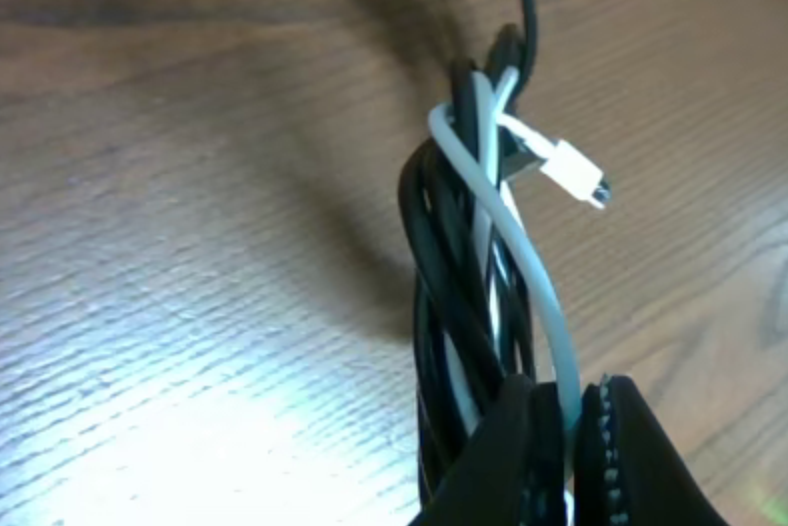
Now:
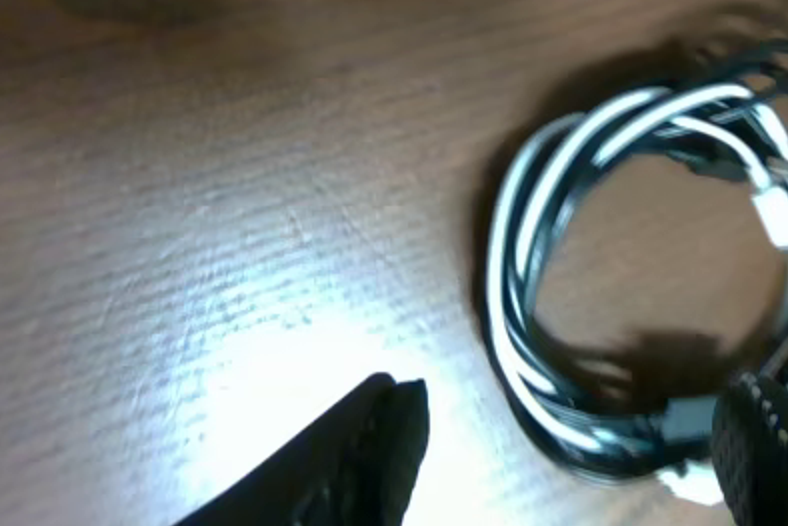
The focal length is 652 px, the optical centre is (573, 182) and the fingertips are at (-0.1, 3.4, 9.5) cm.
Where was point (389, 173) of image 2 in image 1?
[171, 236]
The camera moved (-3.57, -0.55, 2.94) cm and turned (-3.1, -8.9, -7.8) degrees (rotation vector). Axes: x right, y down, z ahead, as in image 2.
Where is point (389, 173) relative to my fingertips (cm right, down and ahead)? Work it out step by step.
Same point in image 1: (171, 236)
Lens distortion: small
With the camera's turn undone = (171, 236) rotated by (3.1, 8.9, 7.8) degrees = (299, 154)
Disparity in x = 299 − 389 = -90 px
Pixels from centre = 299 − 573 = -274 px
Depth = (focal length × move right − pixels from centre × move ahead) ÷ disparity = (652 × (-3.57) − (-274) × 2.94) ÷ (-90) = (-2327.64 − (-805.56)) ÷ (-90) = -1522.08 ÷ (-90) = 16.9 cm
Right of the camera = (x − centre x) × depth ÷ focal length = (389 − 573) × 16.9 ÷ 652 = -4.8 cm
Down from the camera = (y − centre y) × depth ÷ focal length = (173 − 182) × 16.9 ÷ 652 = -0.2 cm
From the fingertips = (right, down, depth) − fingertips = (-4.8, -0.2, 16.9) − (-0.1, 3.4, 9.5) = (-4.7, -3.6, 7.4) cm
Between the fingers? no
